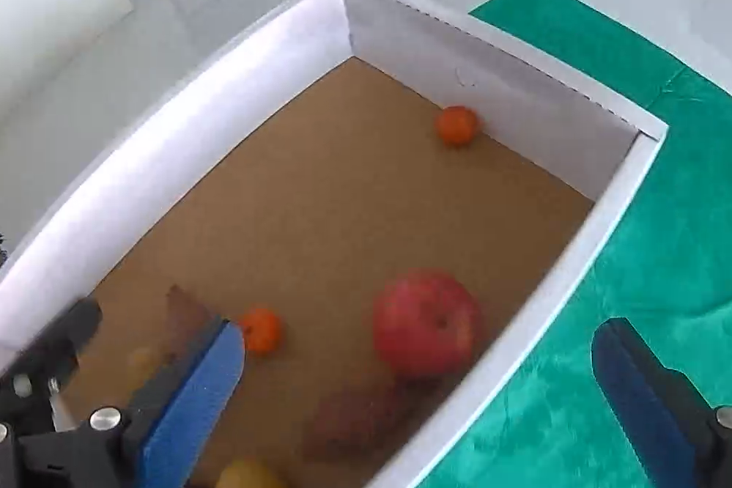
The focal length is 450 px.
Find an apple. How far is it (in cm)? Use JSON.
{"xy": [426, 322], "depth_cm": 24.7}
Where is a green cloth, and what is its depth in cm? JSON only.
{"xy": [664, 279], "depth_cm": 28.9}
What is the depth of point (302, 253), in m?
0.315
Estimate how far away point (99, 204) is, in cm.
27.9
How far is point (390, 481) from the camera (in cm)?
15.7
